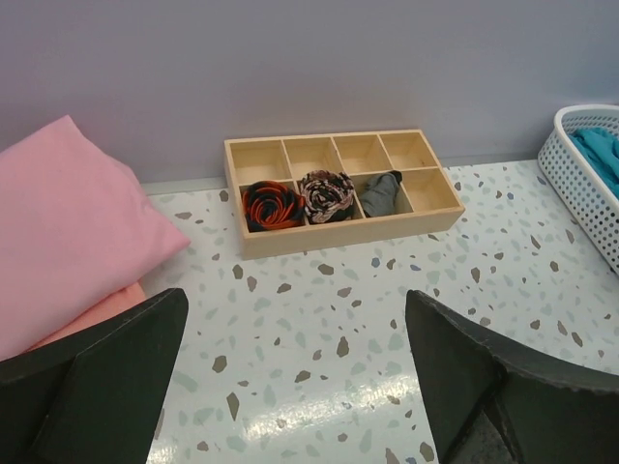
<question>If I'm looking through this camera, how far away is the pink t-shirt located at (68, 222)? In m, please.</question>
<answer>0.374 m</answer>
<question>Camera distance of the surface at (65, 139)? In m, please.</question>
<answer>0.399 m</answer>
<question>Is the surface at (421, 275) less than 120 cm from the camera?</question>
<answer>yes</answer>
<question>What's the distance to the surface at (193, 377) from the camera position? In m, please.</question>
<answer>0.393 m</answer>
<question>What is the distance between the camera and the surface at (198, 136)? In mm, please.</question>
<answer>495 mm</answer>
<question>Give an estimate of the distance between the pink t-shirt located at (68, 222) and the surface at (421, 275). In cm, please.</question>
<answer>42.2 cm</answer>
